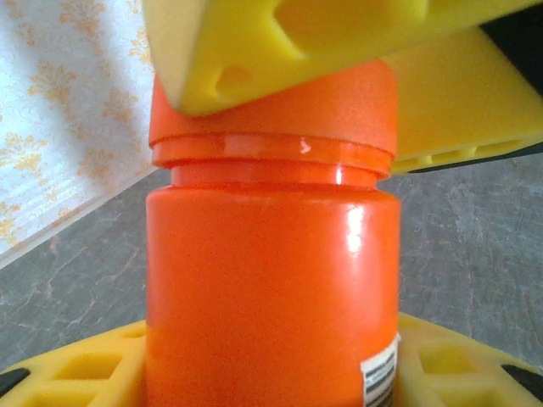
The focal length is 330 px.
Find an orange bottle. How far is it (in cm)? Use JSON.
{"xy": [274, 236], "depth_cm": 5.0}
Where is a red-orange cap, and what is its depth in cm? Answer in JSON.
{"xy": [348, 106], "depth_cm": 5.4}
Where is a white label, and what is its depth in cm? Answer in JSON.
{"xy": [377, 369], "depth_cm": 5.7}
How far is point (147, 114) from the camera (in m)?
0.535
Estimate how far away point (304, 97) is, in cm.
5.1
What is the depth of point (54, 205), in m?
0.472
